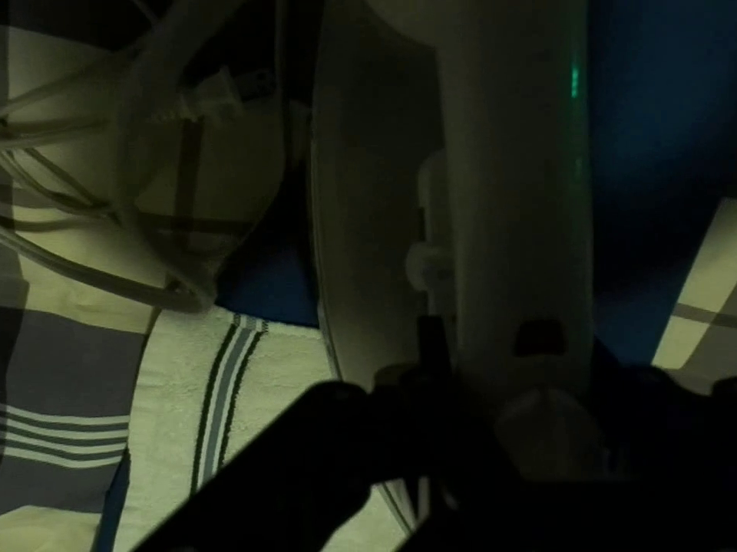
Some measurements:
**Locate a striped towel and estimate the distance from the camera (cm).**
(166, 405), 32.1 cm

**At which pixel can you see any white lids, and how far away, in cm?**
I can't find the white lids in this picture.

